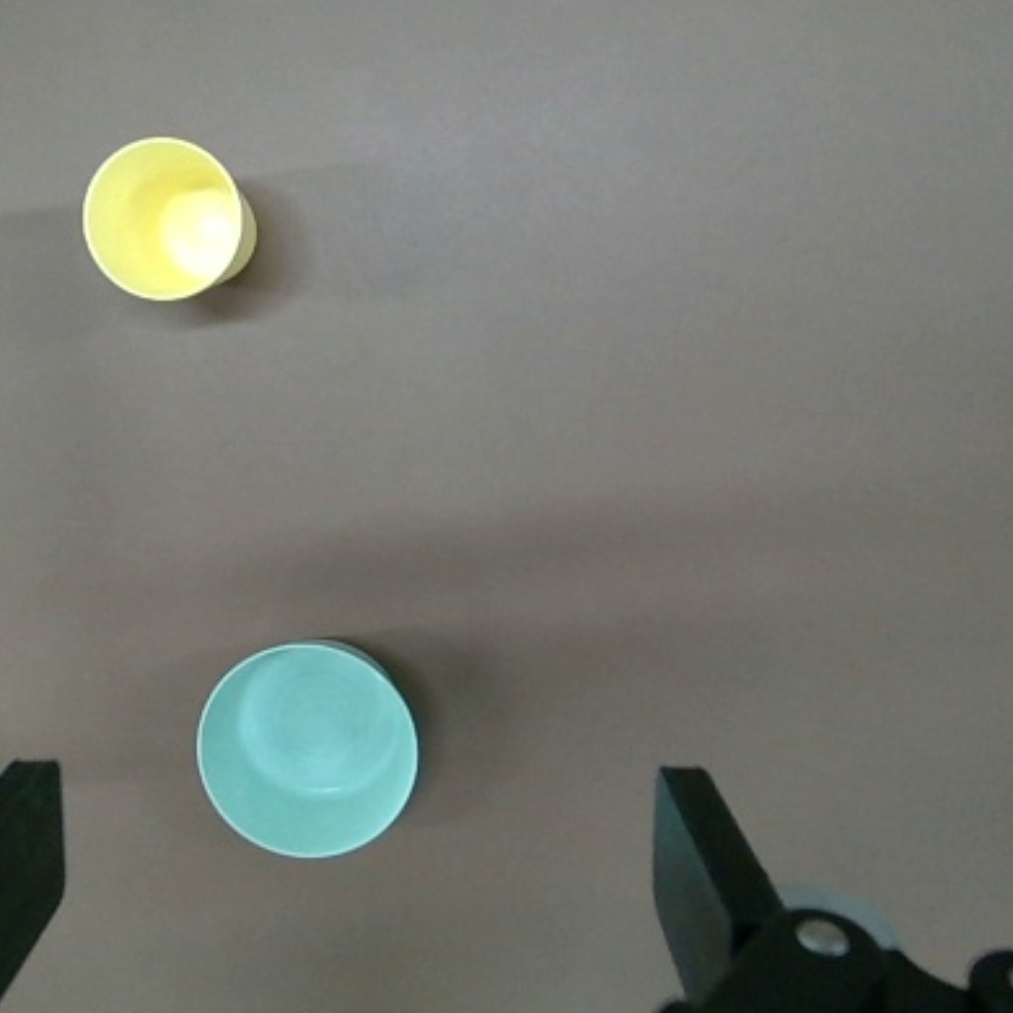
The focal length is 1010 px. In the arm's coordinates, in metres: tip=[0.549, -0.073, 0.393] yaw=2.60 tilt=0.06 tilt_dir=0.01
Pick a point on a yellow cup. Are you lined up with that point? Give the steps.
Yellow cup: pixel (169, 221)
Where the gripper would land: (445, 429)
Error right in the picture ≈ -0.150 m
Error up in the picture ≈ 0.117 m
Picture right, in the arm's axes = (cos(yaw), sin(yaw)) = (cos(2.60), sin(2.60)) = (-0.857, 0.516)
Picture up, in the arm's axes = (-sin(yaw), cos(yaw)) = (-0.516, -0.857)
Move = error right × picture right + error up × picture up = -0.150 × (-0.857, 0.516) + 0.117 × (-0.516, -0.857) = (0.068, -0.178) m
Goal = tip + move = (0.549, -0.073) + (0.068, -0.178) = (0.617, -0.251) m
Distance to move = √(0.068² + (-0.178)²) = 0.191 m
Lined up (within 0.02 m)? 0.191 ≥ 0.02, so no
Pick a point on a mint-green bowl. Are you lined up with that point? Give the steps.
Mint-green bowl: pixel (307, 742)
Where the gripper would land: (445, 429)
Error right in the picture ≈ -0.084 m
Error up in the picture ≈ -0.182 m
Picture right, in the arm's axes = (cos(yaw), sin(yaw)) = (cos(2.60), sin(2.60)) = (-0.857, 0.516)
Picture up, in the arm's axes = (-sin(yaw), cos(yaw)) = (-0.516, -0.857)
Move = error right × picture right + error up × picture up = -0.084 × (-0.857, 0.516) + (-0.182) × (-0.516, -0.857) = (0.166, 0.113) m
Goal = tip + move = (0.549, -0.073) + (0.166, 0.113) = (0.715, 0.040) m
Distance to move = √(0.166² + 0.113²) = 0.201 m
Lined up (within 0.02 m)? 0.201 ≥ 0.02, so no
